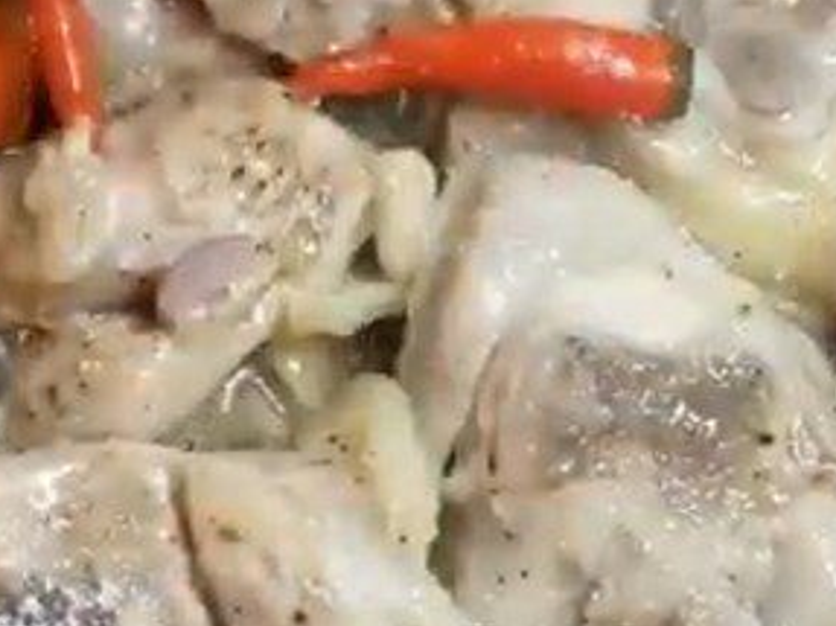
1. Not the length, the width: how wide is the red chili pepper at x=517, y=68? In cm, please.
1.0 centimeters
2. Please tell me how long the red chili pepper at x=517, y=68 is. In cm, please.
4.7 centimeters
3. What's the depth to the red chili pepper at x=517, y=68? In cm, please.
58.3 centimeters
